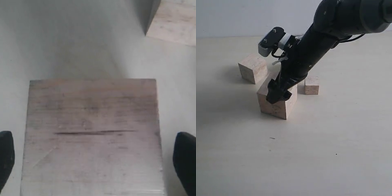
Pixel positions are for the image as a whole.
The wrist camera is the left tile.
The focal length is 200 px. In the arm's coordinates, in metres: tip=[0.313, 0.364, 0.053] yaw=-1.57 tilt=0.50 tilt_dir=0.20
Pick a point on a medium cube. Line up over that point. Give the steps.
Medium cube: pixel (186, 20)
Spot straight below the gripper: (92, 143)
Offset right in the picture ~ 0.073 m
Offset up in the picture ~ 0.098 m
Picture right, in the arm's axes = (cos(yaw), sin(yaw)) = (cos(-1.57), sin(-1.57)) = (0.001, -1.000)
Picture up, in the arm's axes = (-sin(yaw), cos(yaw)) = (1.000, 0.001)
Move = offset right * picture right + offset up * picture up = 0.073 * (0.001, -1.000) + 0.098 * (1.000, 0.001) = (0.098, -0.073) m
Goal = tip + move = (0.313, 0.364) + (0.098, -0.073) = (0.411, 0.291) m
Distance to move = sqrt(0.098**2 + (-0.073)**2) = 0.122 m
Already lined up (within 0.02 m)? 0.122 >= 0.02, so no
